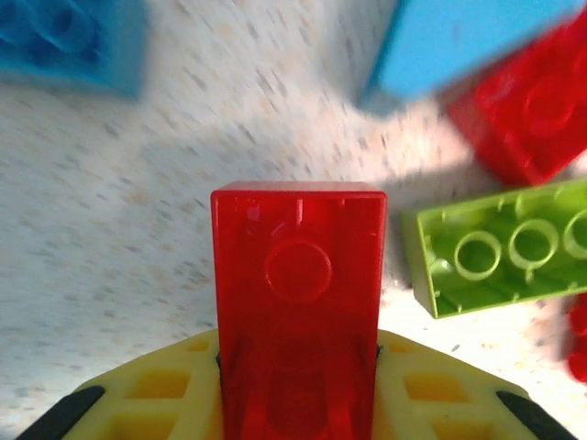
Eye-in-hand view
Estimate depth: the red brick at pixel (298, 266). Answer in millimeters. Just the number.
62
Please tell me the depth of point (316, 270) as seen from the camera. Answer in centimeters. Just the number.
6.2
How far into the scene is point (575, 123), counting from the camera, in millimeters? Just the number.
98
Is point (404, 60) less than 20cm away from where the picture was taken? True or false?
true
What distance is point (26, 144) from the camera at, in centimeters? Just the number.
12.3
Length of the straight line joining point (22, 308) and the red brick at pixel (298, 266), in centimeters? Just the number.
12.3
